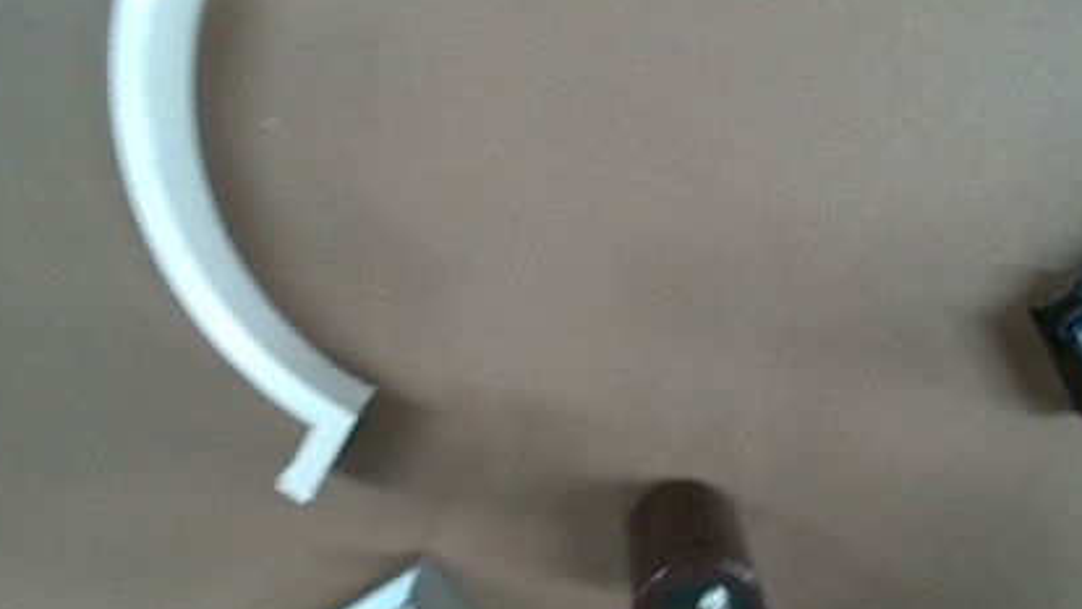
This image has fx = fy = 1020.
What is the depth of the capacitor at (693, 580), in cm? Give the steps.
Real size ~ 2.6 cm
Edge pixels: (633, 584), (759, 577)
Size in the image = sqrt((759 - 633)**2 + (584 - 577)**2) = 126 px
Distance from the camera = focal length * real size / size in the image = 1020 * 2.6 / 126 = 21.0 cm
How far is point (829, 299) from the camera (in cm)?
24.2
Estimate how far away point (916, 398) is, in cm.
24.9
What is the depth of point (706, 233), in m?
0.237
